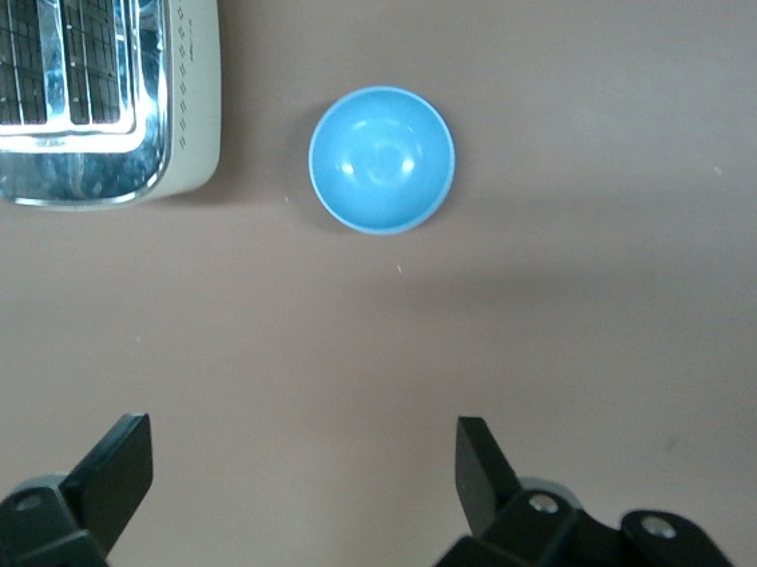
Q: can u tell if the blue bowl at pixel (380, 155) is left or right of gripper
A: right
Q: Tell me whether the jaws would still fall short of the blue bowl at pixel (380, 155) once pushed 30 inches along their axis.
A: no
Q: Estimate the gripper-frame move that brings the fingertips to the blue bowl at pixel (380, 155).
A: right by 2.1 inches; up by 5.0 inches; forward by 14.6 inches
